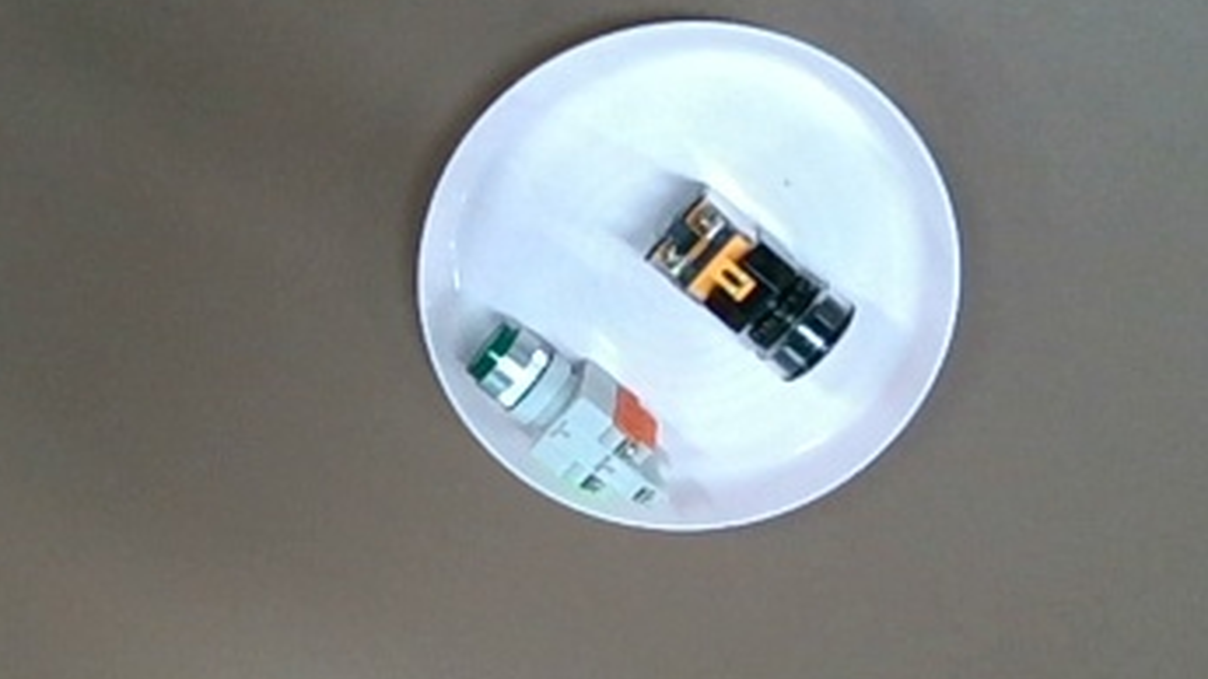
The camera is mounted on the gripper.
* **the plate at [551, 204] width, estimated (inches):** 7.3
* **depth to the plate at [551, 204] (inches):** 18.8
